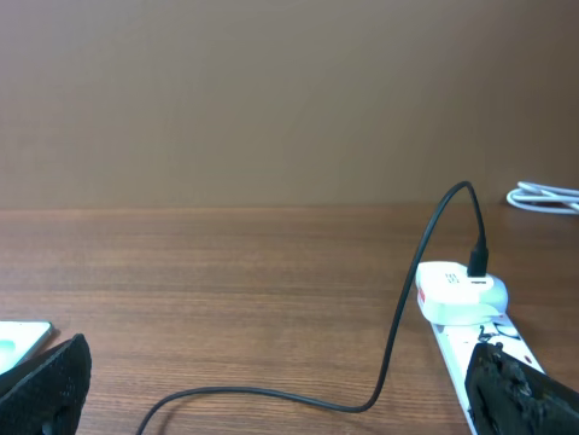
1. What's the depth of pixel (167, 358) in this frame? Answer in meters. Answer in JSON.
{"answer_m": 0.35}
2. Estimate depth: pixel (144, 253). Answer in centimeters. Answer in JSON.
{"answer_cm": 52}
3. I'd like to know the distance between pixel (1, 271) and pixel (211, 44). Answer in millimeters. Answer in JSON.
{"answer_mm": 407}
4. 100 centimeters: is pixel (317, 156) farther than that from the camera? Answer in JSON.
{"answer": false}
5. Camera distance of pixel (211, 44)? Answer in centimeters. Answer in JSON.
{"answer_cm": 54}
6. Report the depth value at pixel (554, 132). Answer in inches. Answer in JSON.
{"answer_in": 23}
